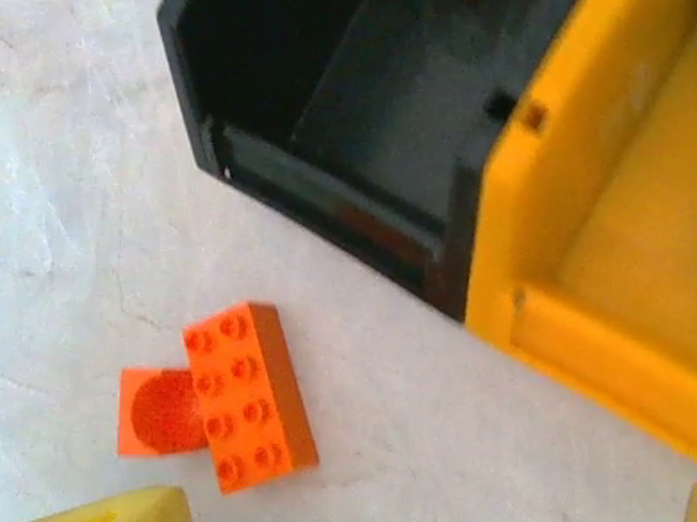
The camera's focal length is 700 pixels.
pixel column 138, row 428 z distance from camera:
10.4 in
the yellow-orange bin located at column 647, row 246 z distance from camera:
8.4 in
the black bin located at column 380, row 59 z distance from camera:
10.7 in
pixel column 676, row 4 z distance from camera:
7.3 in
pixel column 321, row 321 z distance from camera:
10.6 in
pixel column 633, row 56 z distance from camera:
6.9 in
